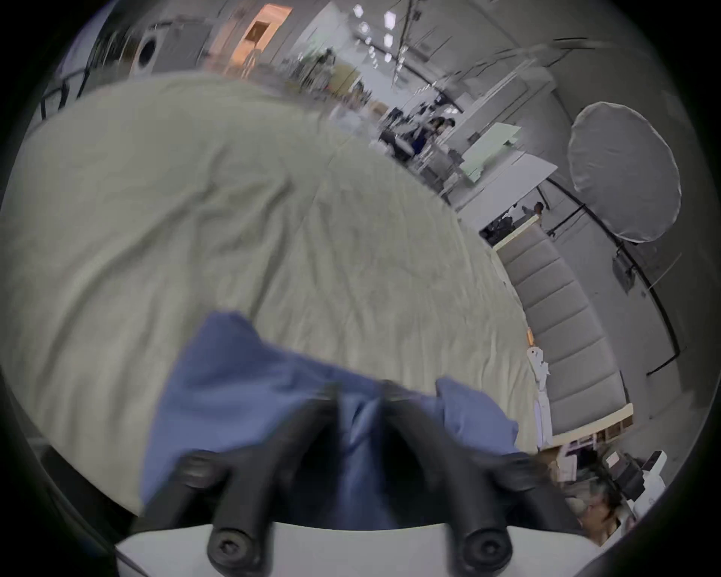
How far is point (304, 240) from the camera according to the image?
227 mm

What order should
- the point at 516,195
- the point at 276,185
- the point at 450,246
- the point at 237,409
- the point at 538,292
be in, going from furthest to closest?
the point at 516,195
the point at 538,292
the point at 450,246
the point at 276,185
the point at 237,409

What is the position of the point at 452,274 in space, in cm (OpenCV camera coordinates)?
(21.4, -3.5, 46.9)

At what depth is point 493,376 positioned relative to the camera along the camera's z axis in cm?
36.5

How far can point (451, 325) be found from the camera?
34.3cm

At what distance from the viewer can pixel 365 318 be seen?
8.88 inches

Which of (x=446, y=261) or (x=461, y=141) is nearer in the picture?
(x=446, y=261)

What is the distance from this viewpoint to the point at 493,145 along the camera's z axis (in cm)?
288.4

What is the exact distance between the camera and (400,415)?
72mm

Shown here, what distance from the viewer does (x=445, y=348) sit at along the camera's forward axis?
0.964ft

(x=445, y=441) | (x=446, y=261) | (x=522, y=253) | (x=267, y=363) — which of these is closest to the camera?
(x=445, y=441)

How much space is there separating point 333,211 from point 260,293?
17.8 cm

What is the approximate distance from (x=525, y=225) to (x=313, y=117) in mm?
1294

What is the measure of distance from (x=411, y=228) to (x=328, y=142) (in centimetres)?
30.7

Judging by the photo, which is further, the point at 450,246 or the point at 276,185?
the point at 450,246

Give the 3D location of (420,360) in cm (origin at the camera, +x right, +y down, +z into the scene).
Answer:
(7.3, 8.7, 24.6)

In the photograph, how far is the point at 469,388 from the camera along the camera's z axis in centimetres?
27.6

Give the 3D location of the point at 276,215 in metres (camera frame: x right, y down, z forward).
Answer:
(-0.096, -0.084, 0.220)

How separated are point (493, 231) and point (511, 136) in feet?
7.86

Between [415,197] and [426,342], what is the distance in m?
0.52

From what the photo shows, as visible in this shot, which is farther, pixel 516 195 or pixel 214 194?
pixel 516 195

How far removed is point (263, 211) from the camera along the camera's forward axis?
0.691 feet

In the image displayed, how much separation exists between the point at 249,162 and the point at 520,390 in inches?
30.61
